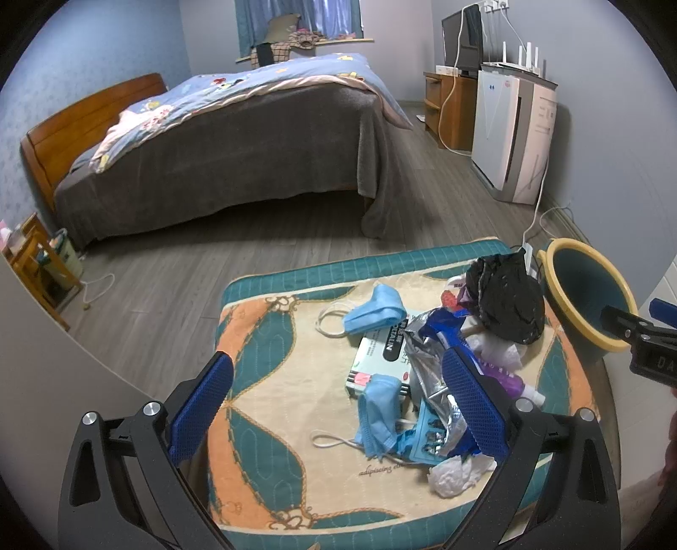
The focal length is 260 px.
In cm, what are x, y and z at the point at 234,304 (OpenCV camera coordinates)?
(-16.7, 4.1, 39.3)

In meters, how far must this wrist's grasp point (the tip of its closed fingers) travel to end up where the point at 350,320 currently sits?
0.201

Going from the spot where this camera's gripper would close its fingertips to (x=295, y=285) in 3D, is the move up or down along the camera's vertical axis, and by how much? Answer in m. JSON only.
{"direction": "up", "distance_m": 0.025}

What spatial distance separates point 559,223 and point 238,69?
140.09 inches

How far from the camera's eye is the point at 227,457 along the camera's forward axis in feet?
0.770

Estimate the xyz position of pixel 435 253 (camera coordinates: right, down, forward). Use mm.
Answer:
(162, -43, 416)

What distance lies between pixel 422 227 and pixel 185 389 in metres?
0.896

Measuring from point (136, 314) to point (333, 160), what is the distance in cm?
84.9

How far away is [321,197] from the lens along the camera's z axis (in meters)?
1.063

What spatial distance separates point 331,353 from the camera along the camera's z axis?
330mm

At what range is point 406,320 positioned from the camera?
1.083 ft

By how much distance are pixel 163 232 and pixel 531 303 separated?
1364mm

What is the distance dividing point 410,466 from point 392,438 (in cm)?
4.7

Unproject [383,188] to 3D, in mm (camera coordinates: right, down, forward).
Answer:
(135, -280, 760)

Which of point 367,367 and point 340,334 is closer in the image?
point 367,367

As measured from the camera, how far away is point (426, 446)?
0.196 meters

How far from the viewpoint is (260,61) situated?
2136 mm

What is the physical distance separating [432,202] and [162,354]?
1105 mm

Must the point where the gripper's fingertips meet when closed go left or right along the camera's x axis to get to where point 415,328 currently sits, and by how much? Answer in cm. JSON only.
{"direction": "right", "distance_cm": 7.1}

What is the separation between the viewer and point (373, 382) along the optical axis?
0.800ft

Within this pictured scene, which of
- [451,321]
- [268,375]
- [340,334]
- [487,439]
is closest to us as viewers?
[487,439]

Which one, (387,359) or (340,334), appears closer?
(387,359)

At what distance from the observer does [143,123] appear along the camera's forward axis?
70.6cm

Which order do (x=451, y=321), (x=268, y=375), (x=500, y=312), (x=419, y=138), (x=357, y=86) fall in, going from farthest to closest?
(x=419, y=138)
(x=357, y=86)
(x=268, y=375)
(x=500, y=312)
(x=451, y=321)

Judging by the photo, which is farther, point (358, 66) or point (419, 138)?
point (419, 138)

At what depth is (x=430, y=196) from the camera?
1011mm

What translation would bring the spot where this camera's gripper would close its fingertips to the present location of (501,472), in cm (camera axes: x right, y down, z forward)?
(3.9, 1.1, -9.1)
